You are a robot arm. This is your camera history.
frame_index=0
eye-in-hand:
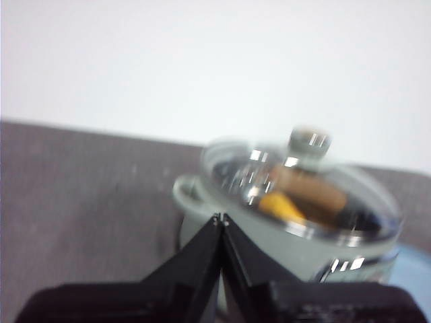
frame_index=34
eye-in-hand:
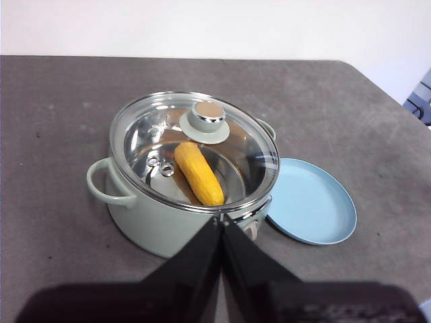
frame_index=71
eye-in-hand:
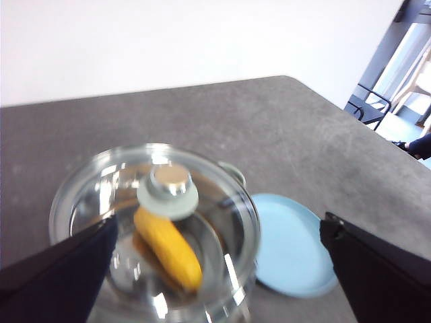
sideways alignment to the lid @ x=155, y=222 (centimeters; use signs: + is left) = 8.7
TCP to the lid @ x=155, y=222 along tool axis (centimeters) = 24.1
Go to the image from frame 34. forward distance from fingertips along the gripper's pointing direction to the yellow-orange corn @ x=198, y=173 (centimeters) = 30.5
